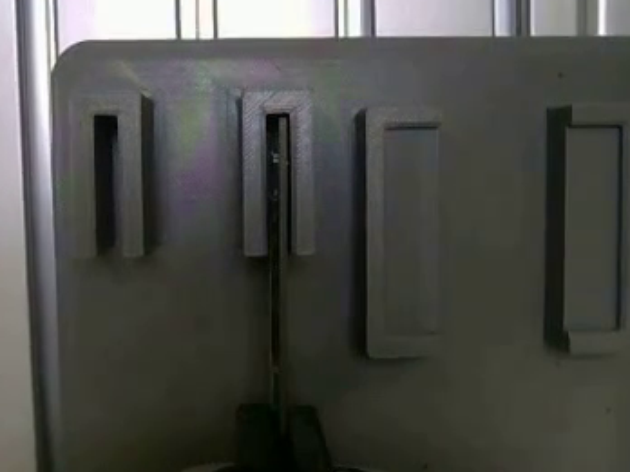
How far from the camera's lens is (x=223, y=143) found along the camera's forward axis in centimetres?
16.9

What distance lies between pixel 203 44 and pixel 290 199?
46 mm

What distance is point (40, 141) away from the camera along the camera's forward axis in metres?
0.170

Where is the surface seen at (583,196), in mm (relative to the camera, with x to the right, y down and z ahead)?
(62, -9, 175)

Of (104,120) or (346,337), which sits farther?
(346,337)

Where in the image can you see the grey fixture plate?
[190,366]

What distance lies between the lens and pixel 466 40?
0.176 metres

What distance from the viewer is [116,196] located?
0.150 meters

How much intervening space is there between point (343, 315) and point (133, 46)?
0.083 metres

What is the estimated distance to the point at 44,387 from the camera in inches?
6.87

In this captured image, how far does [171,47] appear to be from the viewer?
0.167 metres

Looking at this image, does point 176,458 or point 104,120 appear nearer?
point 104,120

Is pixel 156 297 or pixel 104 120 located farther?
pixel 156 297

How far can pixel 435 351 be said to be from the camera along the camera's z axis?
0.563 ft

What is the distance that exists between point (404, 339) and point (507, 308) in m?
0.029

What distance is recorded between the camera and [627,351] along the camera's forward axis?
0.613 feet

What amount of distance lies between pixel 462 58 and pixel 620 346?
77 mm

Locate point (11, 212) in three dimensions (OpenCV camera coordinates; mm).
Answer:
(-75, -6, 170)
